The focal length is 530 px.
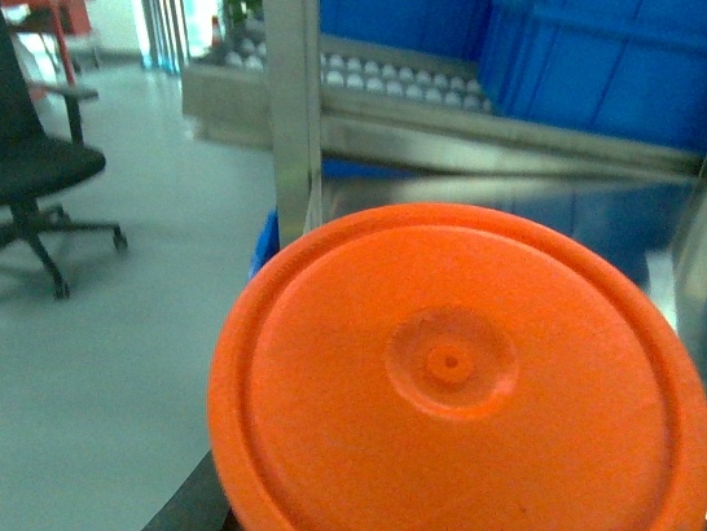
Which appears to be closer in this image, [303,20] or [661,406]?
[661,406]

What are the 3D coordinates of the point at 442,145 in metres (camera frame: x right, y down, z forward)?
(0.122, -0.166, 0.725)

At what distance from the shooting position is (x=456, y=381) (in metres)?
0.064

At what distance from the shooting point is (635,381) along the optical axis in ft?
0.203

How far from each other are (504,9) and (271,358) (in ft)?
3.208

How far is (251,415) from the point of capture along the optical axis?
6.2 centimetres

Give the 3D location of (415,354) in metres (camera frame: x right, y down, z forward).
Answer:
(0.008, 0.011, 0.065)

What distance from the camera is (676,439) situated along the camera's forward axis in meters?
0.060

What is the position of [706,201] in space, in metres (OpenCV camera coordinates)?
(0.467, -0.085, 0.682)

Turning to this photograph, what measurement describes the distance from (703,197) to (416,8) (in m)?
0.722

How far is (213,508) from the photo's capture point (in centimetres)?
6.7

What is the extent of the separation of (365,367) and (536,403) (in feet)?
0.070

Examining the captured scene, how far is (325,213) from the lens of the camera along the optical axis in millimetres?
622

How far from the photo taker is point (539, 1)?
725mm

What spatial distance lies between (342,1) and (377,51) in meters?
0.129

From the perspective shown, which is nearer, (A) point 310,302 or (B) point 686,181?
(A) point 310,302

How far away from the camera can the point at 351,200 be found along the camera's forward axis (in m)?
0.661

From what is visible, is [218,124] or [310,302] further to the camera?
[218,124]

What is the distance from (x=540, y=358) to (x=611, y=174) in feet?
2.561

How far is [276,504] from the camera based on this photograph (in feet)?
0.195
